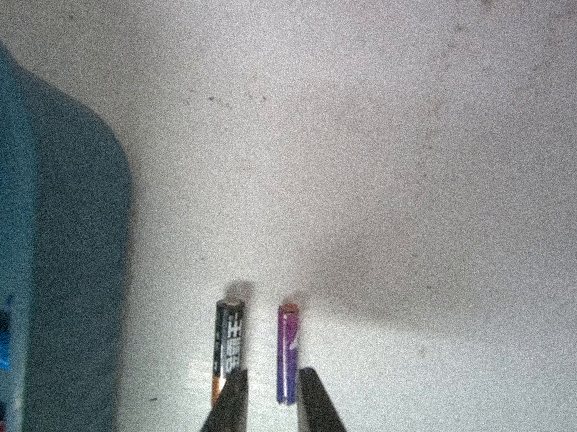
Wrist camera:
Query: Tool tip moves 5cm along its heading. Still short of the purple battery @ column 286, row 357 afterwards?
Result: No.
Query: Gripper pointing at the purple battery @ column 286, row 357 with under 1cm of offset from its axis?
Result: No.
